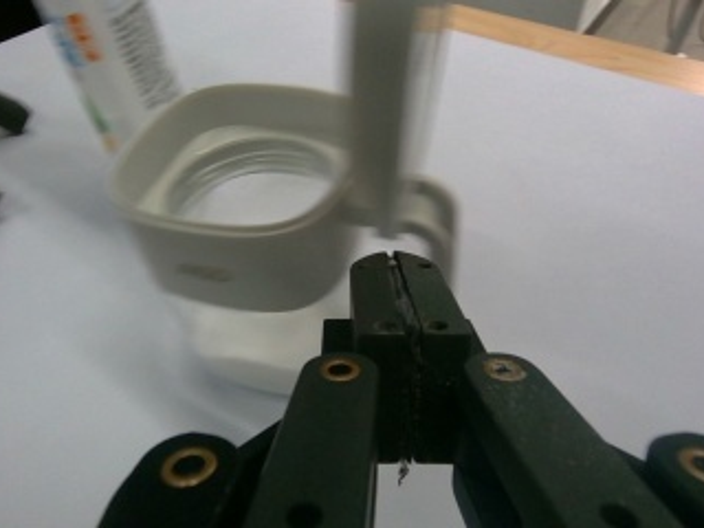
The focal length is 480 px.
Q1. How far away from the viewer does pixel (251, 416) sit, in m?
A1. Maybe 0.203m.

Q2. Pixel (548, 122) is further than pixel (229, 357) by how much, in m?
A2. Pixel (548, 122) is 0.107m farther back.

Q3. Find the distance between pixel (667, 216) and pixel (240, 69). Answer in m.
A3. About 0.326m apart.

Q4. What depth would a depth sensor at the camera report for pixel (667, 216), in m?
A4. Roughly 0.266m from the viewpoint.

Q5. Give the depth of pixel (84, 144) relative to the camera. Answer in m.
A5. Somewhere near 0.337m.

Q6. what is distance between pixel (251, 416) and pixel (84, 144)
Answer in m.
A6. It comes to 0.249m.

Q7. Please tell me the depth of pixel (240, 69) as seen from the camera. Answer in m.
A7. The depth is 0.394m.

